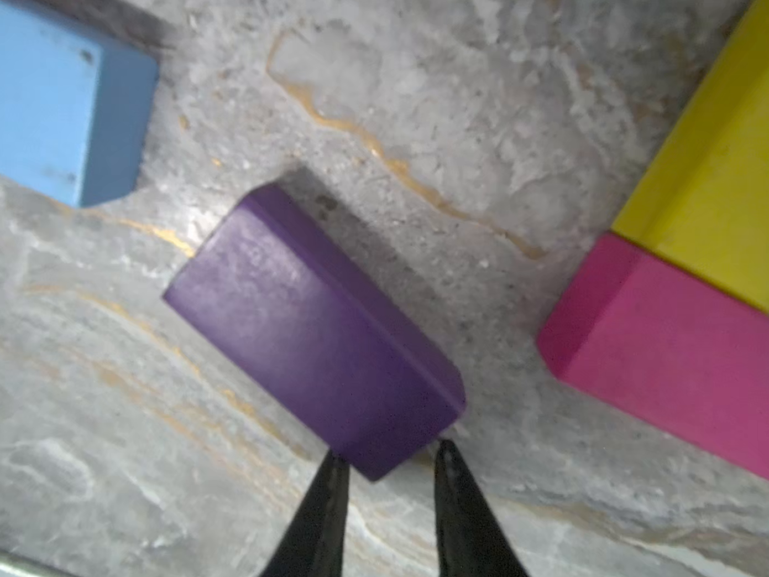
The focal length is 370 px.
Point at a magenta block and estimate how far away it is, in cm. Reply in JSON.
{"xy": [645, 338], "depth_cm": 7.0}
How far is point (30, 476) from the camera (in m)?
0.110
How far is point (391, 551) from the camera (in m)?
0.111
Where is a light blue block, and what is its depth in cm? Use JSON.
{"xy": [8, 84], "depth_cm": 6.4}
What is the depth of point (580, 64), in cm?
7.1
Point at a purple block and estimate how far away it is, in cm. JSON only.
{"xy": [270, 290], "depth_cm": 7.1}
